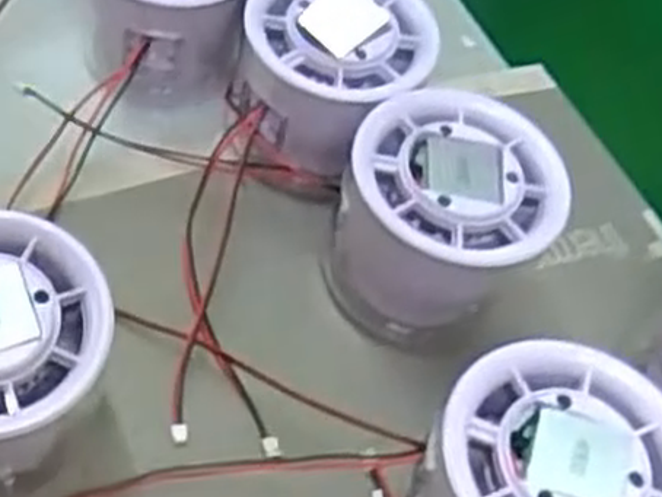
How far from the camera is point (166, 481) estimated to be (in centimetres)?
29.1

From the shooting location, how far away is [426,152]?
31.1cm

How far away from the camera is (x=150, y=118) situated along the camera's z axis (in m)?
0.369

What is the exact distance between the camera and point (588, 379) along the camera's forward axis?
0.914ft

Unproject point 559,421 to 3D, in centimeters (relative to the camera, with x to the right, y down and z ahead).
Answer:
(5.1, 3.9, 27.1)

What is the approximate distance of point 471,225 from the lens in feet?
0.982

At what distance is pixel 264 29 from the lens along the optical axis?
330mm

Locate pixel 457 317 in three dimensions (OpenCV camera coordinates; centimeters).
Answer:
(3.5, 1.9, 33.2)

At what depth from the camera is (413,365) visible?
0.331 m

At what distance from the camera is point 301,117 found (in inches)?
12.91

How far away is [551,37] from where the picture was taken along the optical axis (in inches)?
36.30

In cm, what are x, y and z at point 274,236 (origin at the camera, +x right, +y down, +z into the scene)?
(-1.8, -0.4, 34.8)
